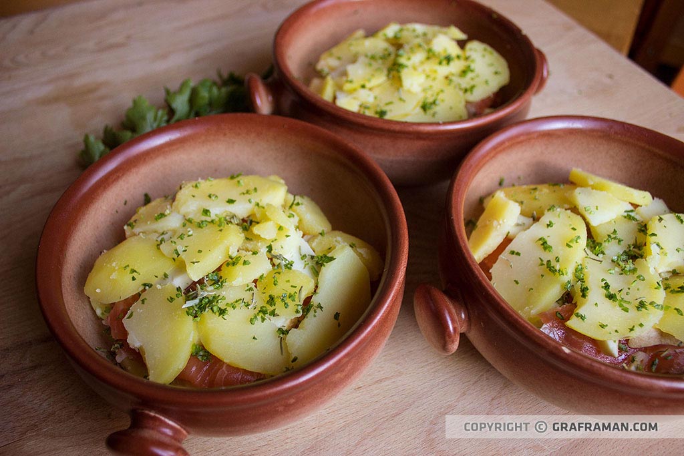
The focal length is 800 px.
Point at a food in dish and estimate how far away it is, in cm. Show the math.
Position in the image: (230, 283)
Endpoints: (91, 302), (382, 262)
Size in the image = sqrt((382 - 91)**2 + (302 - 262)**2) = 294 px
True size ~ 12.4 cm
Distance = focal length * true size / size in the image = 800 * 12.4 / 294 = 33.7 cm
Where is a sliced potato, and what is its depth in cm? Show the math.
Position in the image: (332, 307)
Endpoints: (297, 366), (358, 258)
Size in the image = sqrt((358 - 297)**2 + (366 - 258)**2) = 124 px
True size ~ 5.2 cm
Distance = focal length * true size / size in the image = 800 * 5.2 / 124 = 33.5 cm
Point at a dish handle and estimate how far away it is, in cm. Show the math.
Position in the image: (440, 317)
Endpoints: (424, 284), (455, 350)
Size in the image = sqrt((455 - 424)**2 + (350 - 284)**2) = 73 px
True size ~ 3.0 cm
Distance = focal length * true size / size in the image = 800 * 3.0 / 73 = 32.9 cm
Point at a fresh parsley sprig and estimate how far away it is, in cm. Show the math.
Position in the image: (172, 111)
Endpoints: (79, 155), (270, 72)
Size in the image = sqrt((270 - 79)**2 + (155 - 72)**2) = 208 px
True size ~ 11.7 cm
Distance = focal length * true size / size in the image = 800 * 11.7 / 208 = 45.0 cm
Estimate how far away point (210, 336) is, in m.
0.318
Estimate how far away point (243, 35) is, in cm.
53.5
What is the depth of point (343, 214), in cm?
39.3
